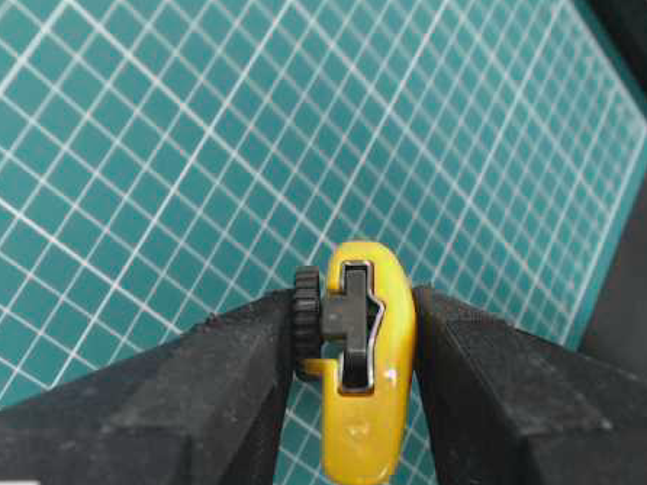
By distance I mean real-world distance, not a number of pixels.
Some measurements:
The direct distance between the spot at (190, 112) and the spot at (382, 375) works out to four inches.
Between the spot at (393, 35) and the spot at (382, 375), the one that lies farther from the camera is the spot at (393, 35).
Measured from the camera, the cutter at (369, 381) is five inches away.
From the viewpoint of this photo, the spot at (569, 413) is four inches away.
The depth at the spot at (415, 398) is eleven inches.
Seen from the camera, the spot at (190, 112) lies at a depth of nine inches.
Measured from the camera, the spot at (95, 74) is eight inches away.
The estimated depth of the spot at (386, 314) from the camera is five inches.
